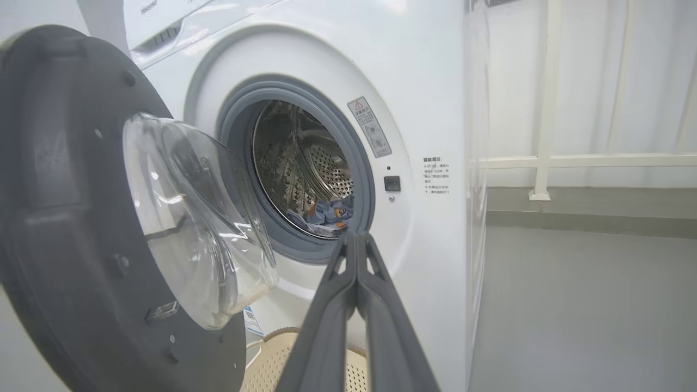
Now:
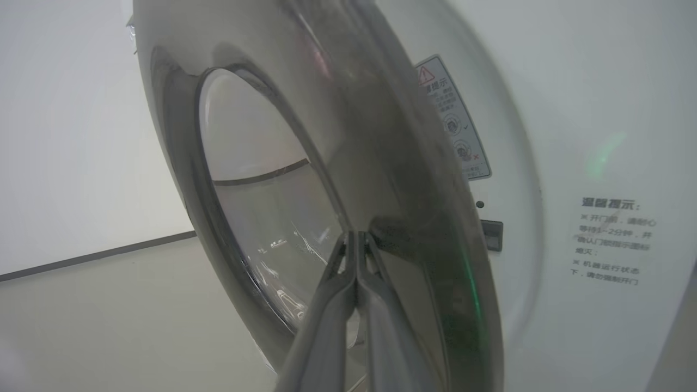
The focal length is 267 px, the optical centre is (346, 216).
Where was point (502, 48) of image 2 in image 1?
[388, 95]
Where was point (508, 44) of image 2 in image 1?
[390, 94]
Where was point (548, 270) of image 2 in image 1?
[419, 196]
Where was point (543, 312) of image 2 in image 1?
[419, 218]
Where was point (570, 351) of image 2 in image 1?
[433, 234]
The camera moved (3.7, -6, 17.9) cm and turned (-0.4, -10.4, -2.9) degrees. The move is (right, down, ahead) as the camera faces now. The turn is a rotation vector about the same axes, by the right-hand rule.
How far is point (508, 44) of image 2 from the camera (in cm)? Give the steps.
In image 1: (390, 94)
Lens distortion: small
With the camera's turn undone = (390, 94) rotated by (0.4, 10.4, 2.9) degrees = (449, 89)
Parallax in x = 449 − 508 = -59 px
Pixels from centre = 449 − 346 = 103 px
Depth = (focal length × move right − pixels from centre × move ahead) / parallax = (267 × 3.7 − 103 × 17.9) / (-59) = (987.9 − 1843.7) / (-59) = -855.8 / (-59) = 14.5 cm
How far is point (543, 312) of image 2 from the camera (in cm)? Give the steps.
In image 1: (419, 218)
Lens distortion: small
With the camera's turn undone = (419, 218) rotated by (0.4, 10.4, 2.9) degrees = (474, 221)
Parallax in y = 221 − 312 = -91 px
Pixels from centre = 221 − 216 = 5 px
Depth = (focal length × move down − pixels from centre × move ahead) / parallax = (267 × (-6) − 5 × 17.9) / (-91) = (-1602 − 89.5) / (-91) = -1691.5 / (-91) = 18.6 cm
